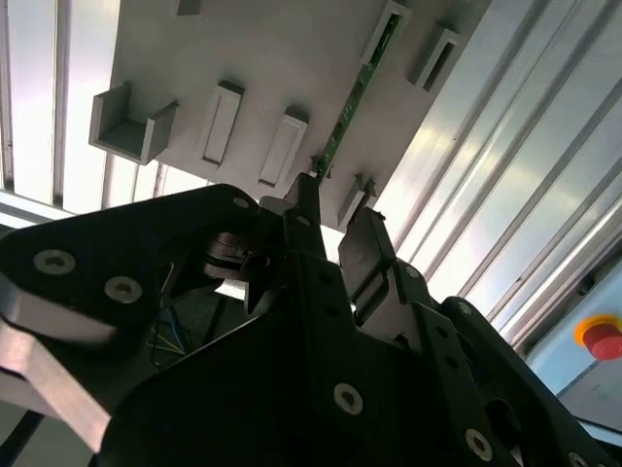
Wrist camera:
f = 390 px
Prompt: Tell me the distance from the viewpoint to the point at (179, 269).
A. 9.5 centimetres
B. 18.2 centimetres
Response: A

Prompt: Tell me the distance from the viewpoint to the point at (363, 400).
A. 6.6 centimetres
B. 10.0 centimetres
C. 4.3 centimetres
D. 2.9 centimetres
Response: A

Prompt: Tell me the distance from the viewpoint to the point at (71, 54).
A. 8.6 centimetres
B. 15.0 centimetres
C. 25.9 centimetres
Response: C

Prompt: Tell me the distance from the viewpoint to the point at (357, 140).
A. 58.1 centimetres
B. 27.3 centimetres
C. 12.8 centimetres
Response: B

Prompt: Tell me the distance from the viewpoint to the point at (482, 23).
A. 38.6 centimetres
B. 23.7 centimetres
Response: B

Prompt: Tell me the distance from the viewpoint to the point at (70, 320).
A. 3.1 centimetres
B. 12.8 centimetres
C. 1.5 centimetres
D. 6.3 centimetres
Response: D

